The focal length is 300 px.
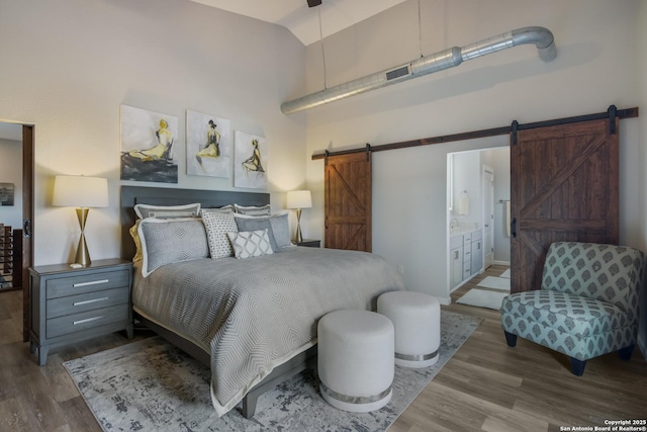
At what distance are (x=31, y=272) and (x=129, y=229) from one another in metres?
0.89

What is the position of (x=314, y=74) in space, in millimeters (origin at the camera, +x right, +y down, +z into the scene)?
(-153, -2517, 5422)

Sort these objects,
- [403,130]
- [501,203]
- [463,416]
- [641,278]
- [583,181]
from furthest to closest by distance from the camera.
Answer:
1. [501,203]
2. [403,130]
3. [583,181]
4. [641,278]
5. [463,416]

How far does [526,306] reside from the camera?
8.52ft

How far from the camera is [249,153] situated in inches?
183

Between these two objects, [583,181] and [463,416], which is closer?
[463,416]

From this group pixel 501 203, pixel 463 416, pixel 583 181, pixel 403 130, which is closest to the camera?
pixel 463 416

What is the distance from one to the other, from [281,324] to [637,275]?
292 centimetres

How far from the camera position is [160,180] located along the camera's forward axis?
3686 millimetres

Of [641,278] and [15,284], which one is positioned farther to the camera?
[15,284]

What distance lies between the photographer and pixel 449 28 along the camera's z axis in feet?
13.0

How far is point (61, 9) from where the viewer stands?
117 inches

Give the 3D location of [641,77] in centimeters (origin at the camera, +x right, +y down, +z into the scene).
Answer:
(287, -125, 275)

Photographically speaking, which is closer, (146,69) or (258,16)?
(146,69)

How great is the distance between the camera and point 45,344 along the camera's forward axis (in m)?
2.50

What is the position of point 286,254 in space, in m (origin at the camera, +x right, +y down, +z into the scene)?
(-0.39, 0.41, 3.26)

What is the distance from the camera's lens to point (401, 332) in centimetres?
244

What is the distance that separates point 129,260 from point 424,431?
3.19 metres

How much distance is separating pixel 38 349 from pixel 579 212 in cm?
513

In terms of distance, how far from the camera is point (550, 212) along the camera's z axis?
3318 millimetres

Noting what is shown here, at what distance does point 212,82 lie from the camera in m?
4.20

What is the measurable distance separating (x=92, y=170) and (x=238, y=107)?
2.08 meters

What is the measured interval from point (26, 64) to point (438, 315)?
4.28 meters
